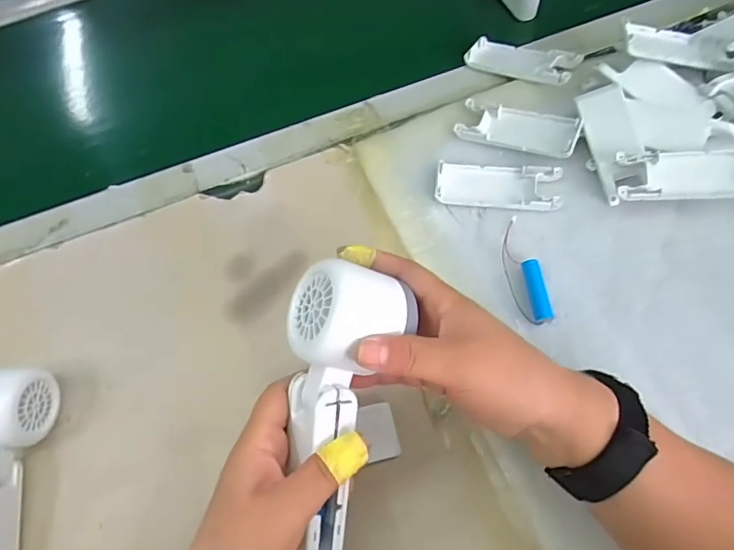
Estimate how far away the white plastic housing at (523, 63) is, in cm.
49.9
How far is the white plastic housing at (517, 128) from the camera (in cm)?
45.9
